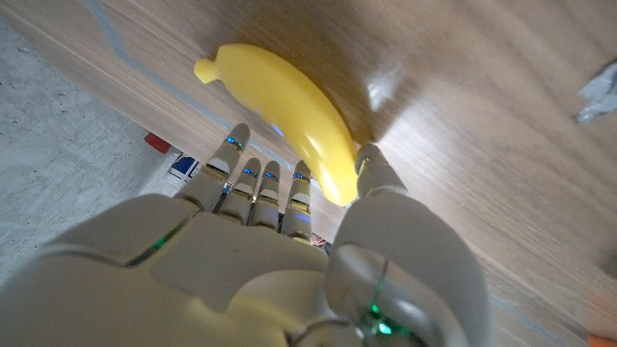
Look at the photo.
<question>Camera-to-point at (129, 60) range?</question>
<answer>It's roughly 22.4 centimeters from the lens.</answer>
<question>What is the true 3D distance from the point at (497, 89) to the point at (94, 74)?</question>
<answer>It's about 45.9 centimeters.</answer>
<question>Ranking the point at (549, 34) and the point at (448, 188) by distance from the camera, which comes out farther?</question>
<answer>The point at (448, 188) is more distant.</answer>
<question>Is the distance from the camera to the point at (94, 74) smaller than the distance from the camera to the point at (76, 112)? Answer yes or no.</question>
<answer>yes</answer>
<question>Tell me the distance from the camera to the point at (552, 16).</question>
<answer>Estimated at 6.6 centimeters.</answer>
